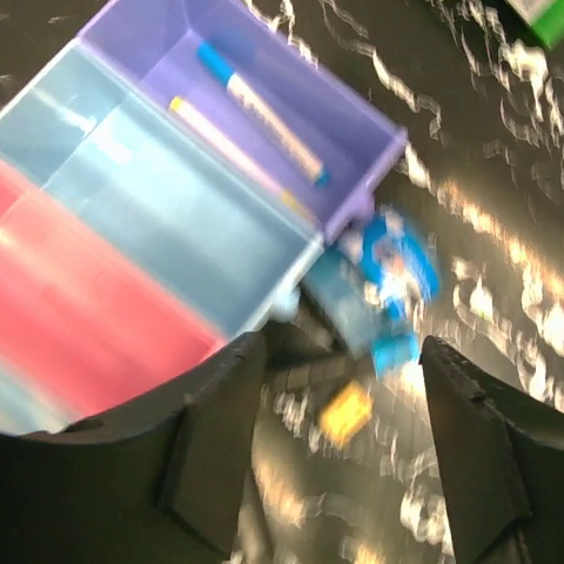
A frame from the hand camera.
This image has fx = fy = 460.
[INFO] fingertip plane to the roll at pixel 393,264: 9.8 cm.
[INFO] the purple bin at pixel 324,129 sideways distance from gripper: Left 1.6 cm.
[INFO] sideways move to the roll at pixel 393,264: Right 2.6 cm.
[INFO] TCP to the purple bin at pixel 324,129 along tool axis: 20.1 cm.
